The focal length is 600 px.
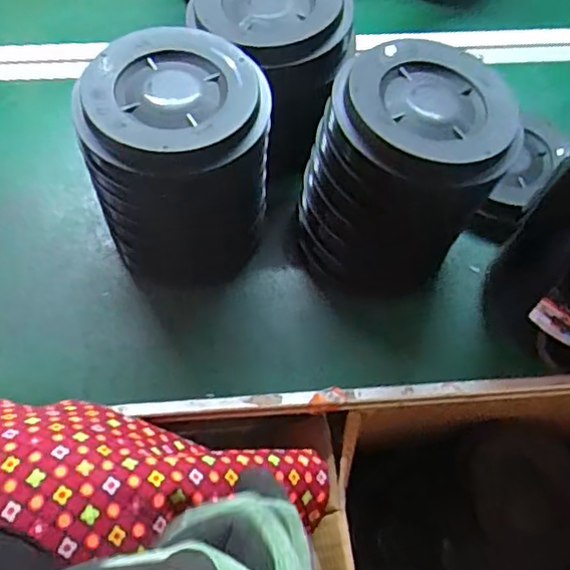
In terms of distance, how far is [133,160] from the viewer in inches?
13.94

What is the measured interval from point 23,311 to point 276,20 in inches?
11.27

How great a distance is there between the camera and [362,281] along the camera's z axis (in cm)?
46.7

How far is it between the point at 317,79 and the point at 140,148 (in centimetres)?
18.8

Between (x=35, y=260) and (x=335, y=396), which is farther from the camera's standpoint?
(x=35, y=260)

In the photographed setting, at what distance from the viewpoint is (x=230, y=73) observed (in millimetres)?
387

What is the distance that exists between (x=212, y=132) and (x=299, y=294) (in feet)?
0.517

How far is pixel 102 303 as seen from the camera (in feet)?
1.509

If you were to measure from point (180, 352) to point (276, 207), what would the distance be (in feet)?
0.493

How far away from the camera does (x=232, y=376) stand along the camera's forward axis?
436mm

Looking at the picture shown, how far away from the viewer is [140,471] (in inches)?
11.72

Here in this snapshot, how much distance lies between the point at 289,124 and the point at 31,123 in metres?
0.233

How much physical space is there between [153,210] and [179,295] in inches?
3.54

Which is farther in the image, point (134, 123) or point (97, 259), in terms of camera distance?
point (97, 259)

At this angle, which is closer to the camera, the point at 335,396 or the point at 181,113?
the point at 181,113

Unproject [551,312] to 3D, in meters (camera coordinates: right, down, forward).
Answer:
(0.173, 0.018, 0.391)

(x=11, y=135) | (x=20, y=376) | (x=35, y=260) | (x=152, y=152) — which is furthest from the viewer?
(x=11, y=135)

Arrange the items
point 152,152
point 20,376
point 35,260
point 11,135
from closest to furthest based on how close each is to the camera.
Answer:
point 152,152 → point 20,376 → point 35,260 → point 11,135

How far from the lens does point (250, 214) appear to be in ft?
1.390

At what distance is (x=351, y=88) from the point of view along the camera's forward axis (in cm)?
37.2

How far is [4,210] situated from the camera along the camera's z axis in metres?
0.498

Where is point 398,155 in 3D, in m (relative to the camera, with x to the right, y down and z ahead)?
(0.067, -0.077, 0.357)

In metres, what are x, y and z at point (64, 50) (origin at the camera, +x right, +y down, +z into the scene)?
(-0.212, -0.226, 0.581)
